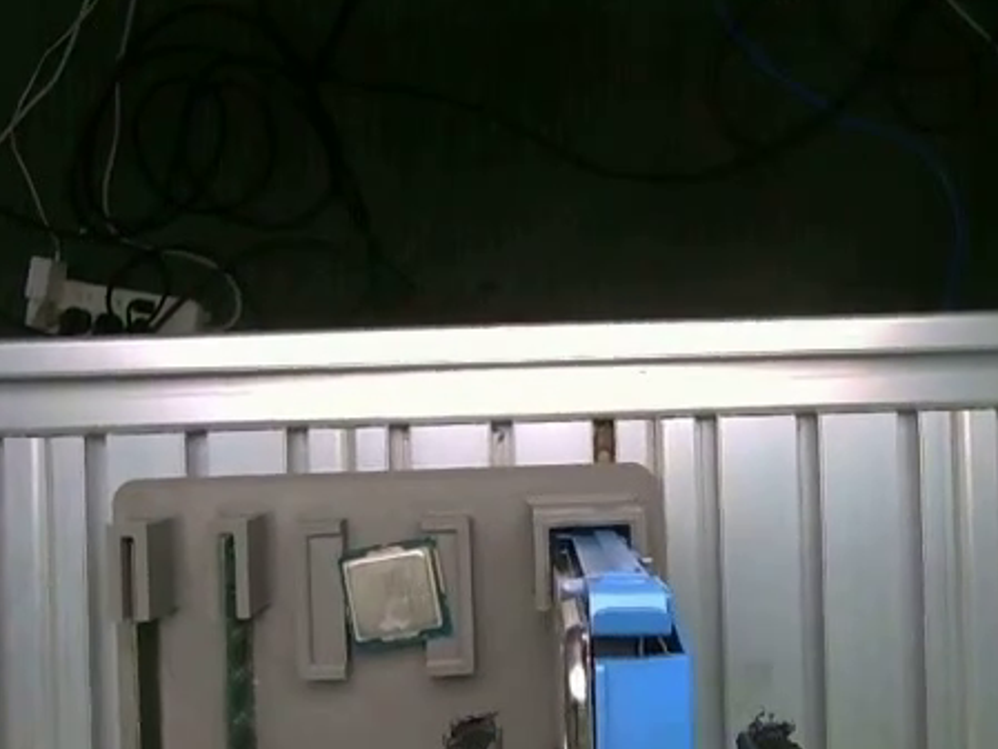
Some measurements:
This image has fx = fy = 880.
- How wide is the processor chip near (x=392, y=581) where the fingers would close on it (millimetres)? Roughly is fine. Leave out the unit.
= 34
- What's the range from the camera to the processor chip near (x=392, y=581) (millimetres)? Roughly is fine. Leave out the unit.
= 320
